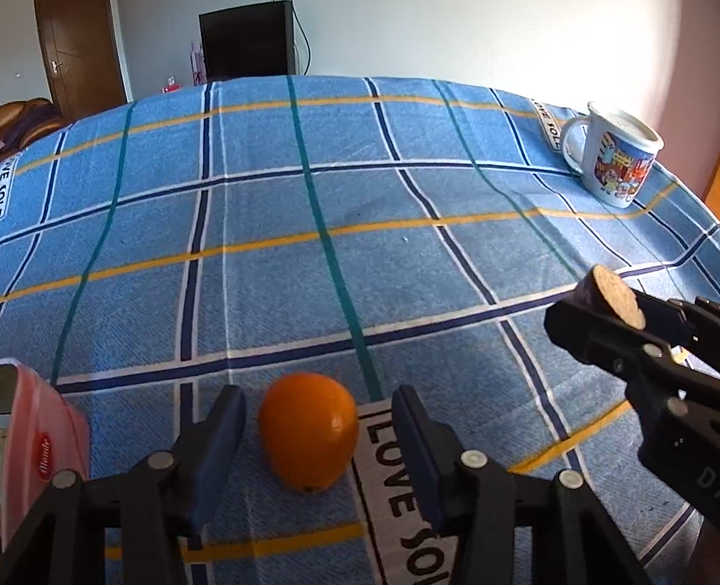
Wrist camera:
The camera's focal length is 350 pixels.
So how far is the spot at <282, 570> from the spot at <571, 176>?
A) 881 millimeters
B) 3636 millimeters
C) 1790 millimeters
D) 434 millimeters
D) 434 millimeters
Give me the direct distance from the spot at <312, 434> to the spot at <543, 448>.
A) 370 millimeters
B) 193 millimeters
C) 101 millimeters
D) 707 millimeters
C) 101 millimeters
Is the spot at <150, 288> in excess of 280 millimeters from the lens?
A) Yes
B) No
B) No
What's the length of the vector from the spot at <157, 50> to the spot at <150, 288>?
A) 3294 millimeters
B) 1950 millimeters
A) 3294 millimeters
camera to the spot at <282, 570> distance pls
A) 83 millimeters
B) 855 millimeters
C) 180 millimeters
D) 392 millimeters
A) 83 millimeters
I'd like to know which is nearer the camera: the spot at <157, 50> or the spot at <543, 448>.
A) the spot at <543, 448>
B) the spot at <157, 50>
A) the spot at <543, 448>
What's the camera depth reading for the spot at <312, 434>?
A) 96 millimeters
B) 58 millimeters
A) 96 millimeters
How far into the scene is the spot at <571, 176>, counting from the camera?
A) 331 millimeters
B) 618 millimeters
A) 331 millimeters
